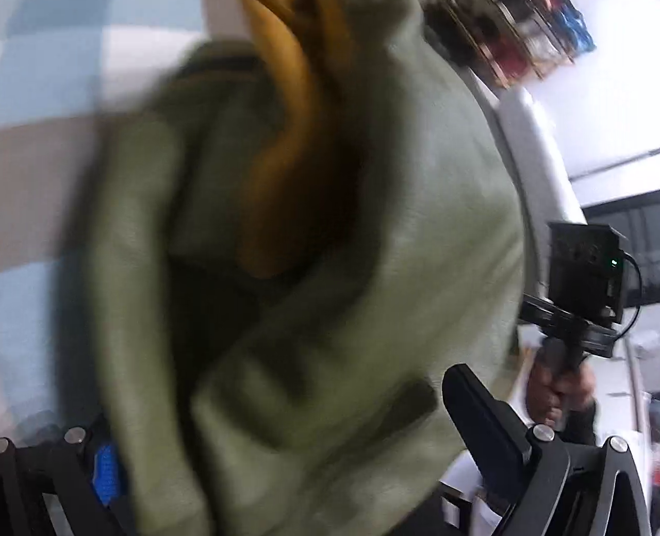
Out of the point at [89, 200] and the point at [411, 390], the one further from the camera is the point at [411, 390].
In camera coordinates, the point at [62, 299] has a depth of 7.1 centimetres.
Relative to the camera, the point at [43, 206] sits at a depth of 6.8 centimetres.
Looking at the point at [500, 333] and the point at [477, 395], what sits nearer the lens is the point at [477, 395].
